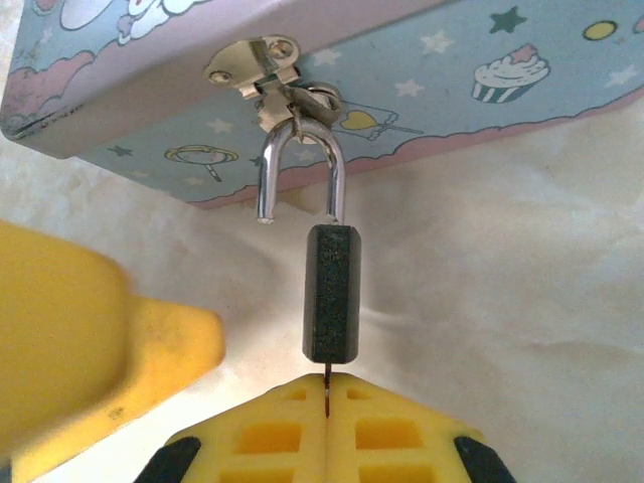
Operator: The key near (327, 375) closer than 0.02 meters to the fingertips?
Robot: yes
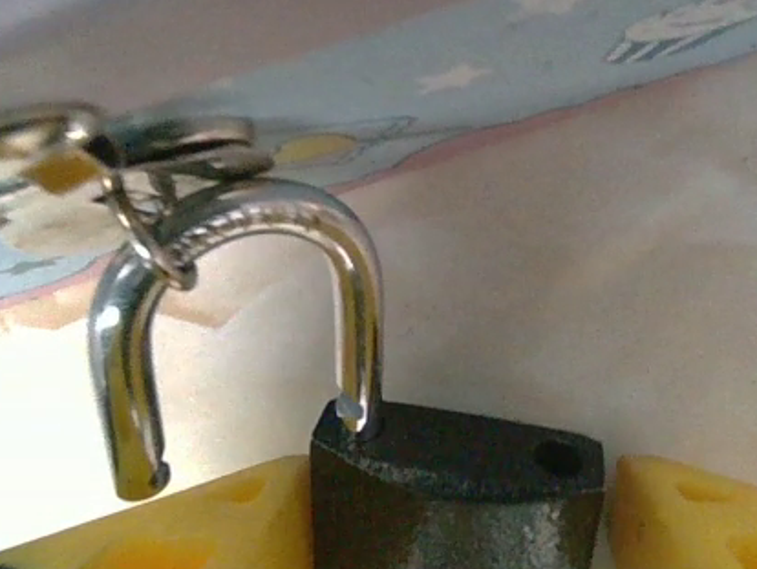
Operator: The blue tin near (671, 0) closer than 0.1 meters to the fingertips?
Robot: yes
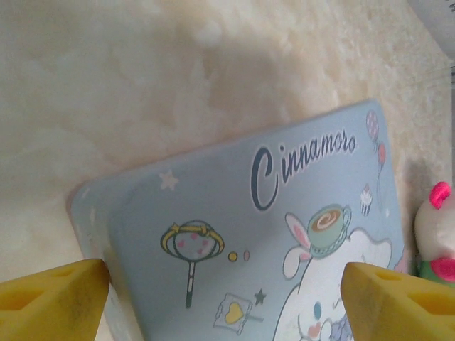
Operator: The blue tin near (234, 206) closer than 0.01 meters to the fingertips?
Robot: no
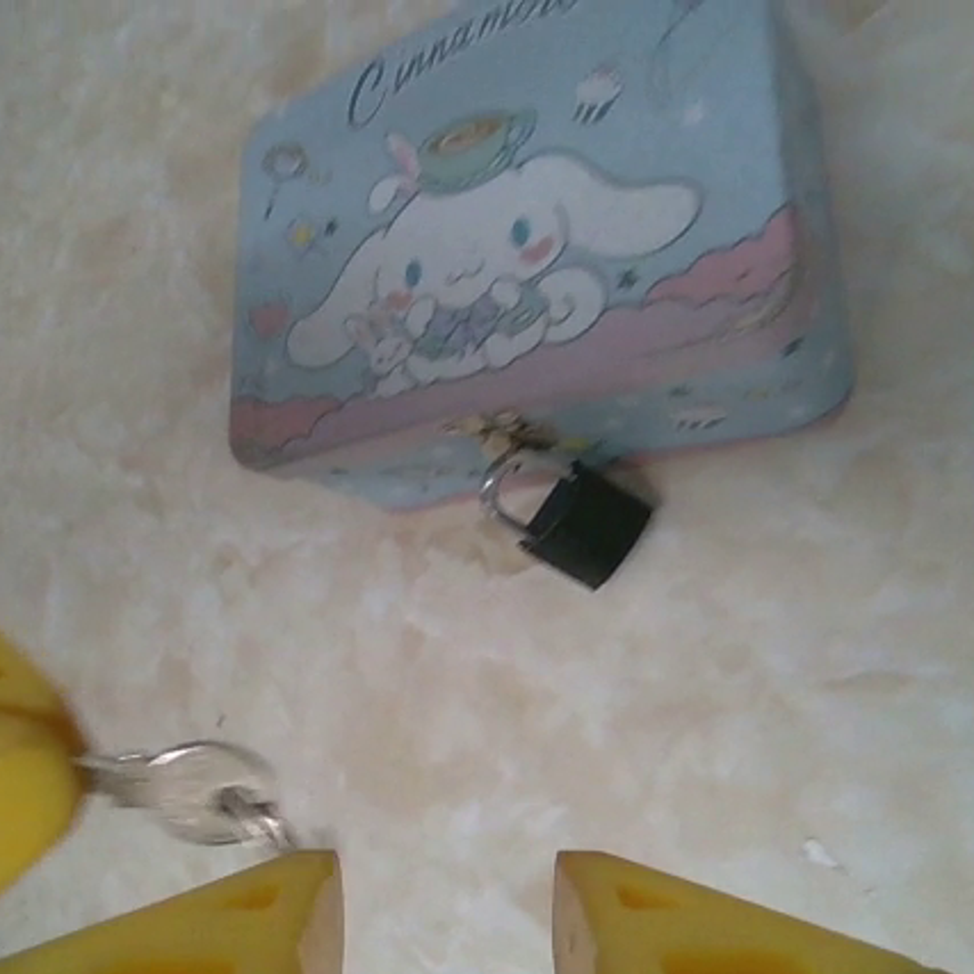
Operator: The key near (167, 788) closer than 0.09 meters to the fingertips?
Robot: yes
